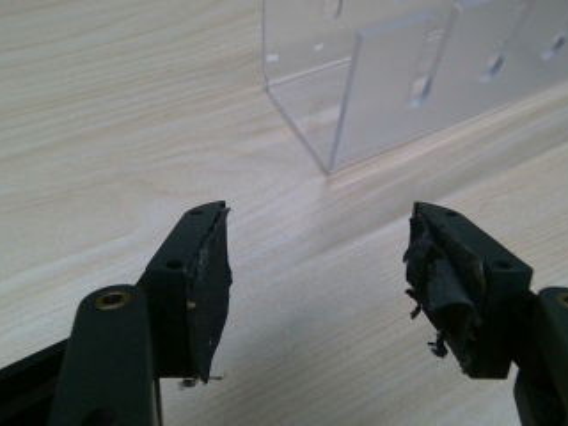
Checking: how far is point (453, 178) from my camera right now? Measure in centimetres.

17.8 centimeters

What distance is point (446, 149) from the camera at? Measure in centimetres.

18.8 centimeters

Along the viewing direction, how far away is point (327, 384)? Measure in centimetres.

13.0 centimeters

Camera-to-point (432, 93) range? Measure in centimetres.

15.8 centimeters

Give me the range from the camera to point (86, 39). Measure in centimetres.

22.3 centimeters

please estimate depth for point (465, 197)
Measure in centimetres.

17.3 centimeters

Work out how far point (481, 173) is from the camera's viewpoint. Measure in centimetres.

18.1 centimeters

